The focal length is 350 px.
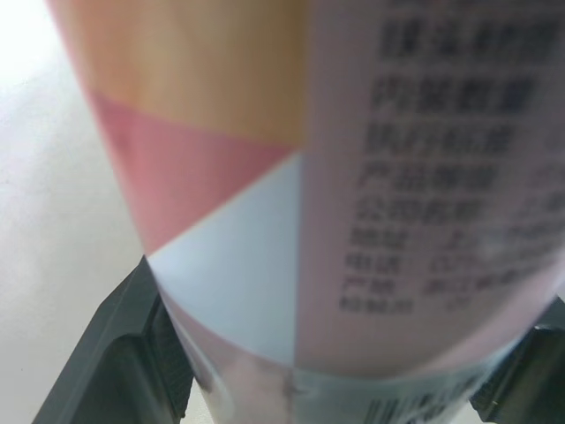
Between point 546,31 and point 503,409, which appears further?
point 503,409

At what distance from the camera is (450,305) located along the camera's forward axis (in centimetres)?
5.3

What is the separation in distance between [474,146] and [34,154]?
148mm

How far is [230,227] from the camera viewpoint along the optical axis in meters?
0.049

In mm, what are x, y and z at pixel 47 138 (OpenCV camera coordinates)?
(-91, -28, 132)

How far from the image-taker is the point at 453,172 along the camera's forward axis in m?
0.043

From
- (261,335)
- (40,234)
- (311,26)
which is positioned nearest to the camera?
(311,26)

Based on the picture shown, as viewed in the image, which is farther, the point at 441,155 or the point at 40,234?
the point at 40,234

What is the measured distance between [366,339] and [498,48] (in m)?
0.043

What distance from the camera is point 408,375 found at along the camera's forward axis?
0.060 metres

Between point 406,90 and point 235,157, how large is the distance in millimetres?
22

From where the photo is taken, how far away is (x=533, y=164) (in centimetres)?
4.5

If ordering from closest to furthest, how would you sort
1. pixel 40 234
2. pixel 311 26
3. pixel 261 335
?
1. pixel 311 26
2. pixel 261 335
3. pixel 40 234

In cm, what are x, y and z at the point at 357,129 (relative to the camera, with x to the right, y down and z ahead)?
(0.9, -1.0, 4.1)

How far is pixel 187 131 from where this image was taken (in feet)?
0.145

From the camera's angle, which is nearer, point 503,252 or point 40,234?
point 503,252

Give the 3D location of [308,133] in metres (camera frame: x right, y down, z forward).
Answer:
(0.003, -0.009, 0.041)

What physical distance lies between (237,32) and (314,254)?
0.096ft

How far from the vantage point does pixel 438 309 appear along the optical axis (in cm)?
5.3

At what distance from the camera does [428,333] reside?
55mm

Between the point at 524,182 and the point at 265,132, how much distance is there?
0.035 meters

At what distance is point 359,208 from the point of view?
1.77 inches
